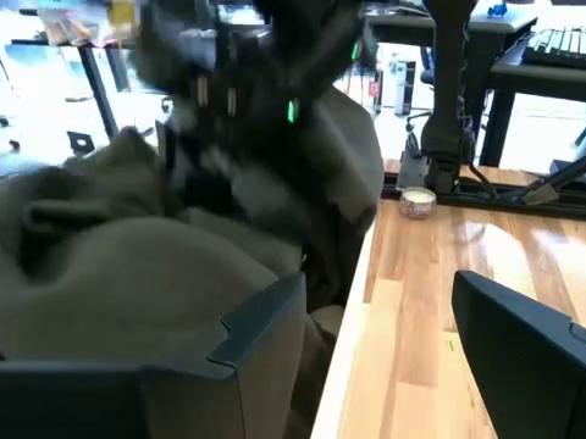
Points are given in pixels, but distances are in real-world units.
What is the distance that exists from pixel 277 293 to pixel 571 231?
0.73m

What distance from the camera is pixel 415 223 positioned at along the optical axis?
68.0 cm

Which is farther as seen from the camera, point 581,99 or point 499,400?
point 581,99

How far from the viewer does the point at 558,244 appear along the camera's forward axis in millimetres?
604

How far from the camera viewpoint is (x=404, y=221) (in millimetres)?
689

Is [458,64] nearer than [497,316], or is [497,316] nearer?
[497,316]

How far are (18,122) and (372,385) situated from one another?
4.04 m

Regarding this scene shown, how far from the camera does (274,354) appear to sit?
7.6 cm

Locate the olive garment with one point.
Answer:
[100,255]

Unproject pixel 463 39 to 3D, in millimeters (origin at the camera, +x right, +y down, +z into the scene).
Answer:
(232, -245, 516)

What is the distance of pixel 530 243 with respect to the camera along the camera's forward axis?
24.10 inches

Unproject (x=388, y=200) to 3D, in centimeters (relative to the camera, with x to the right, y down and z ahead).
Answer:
(18.5, -3.6, 74.8)

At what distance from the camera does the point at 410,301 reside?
0.53 metres

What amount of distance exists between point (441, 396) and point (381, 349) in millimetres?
85

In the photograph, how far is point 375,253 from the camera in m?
0.62

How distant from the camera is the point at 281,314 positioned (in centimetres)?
8.0

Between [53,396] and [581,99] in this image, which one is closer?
[53,396]

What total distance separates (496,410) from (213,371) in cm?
6.0
